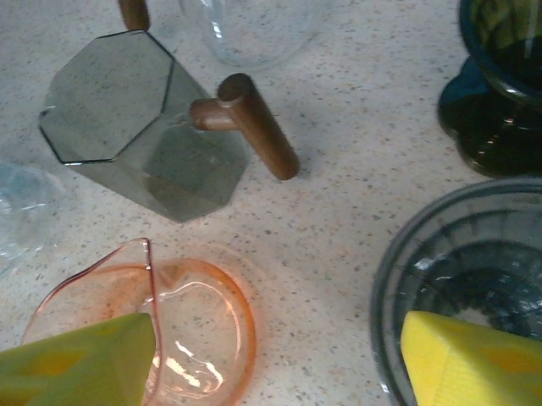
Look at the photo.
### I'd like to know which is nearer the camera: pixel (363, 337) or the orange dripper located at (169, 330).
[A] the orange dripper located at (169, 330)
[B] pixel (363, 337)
B

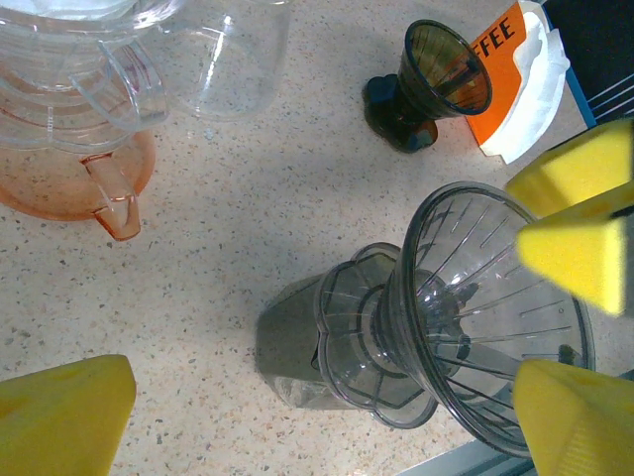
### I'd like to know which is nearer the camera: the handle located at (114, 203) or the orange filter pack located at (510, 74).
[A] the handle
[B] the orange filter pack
A

